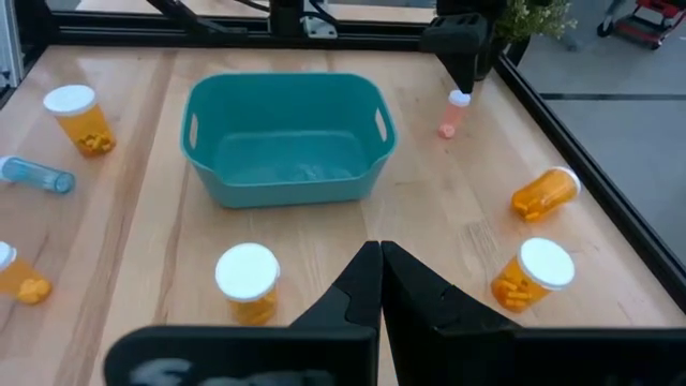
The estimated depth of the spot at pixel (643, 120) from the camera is 2106mm.
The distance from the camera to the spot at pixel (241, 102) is 406mm.
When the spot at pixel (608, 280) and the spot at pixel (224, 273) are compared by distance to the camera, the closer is the spot at pixel (224, 273).
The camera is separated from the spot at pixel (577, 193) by 389mm.
